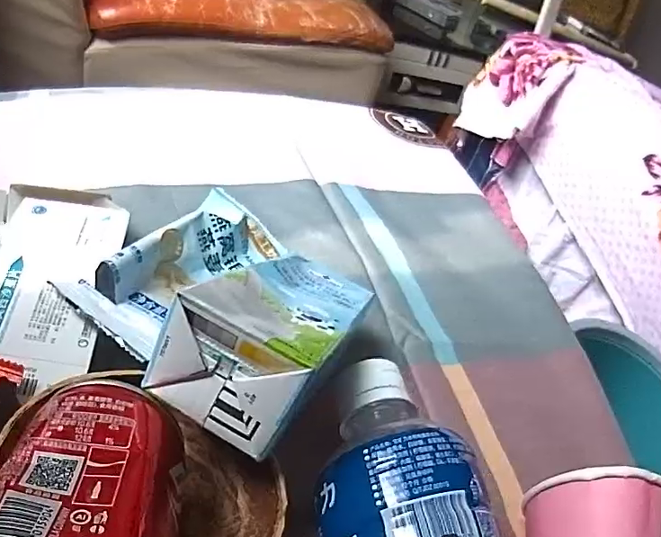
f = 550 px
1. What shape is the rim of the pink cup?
The rim of the pink cup is round.
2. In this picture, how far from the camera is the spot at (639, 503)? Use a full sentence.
From the viewpoint of this photo, the spot at (639, 503) is 184 millimetres away.
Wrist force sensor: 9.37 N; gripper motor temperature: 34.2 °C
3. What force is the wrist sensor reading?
9.37 N
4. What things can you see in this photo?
I can see a red can, a bottle with a white cap, a milk-style carton, a snack wrapper, a white box, a brown round basket or bowl, a pink cup, a teal container, a table with a patterned cover, a sofa and some pink patterned fabric.
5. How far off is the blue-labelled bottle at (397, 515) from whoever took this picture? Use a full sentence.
The blue-labelled bottle at (397, 515) appears at a camera distance of 161 millimetres.
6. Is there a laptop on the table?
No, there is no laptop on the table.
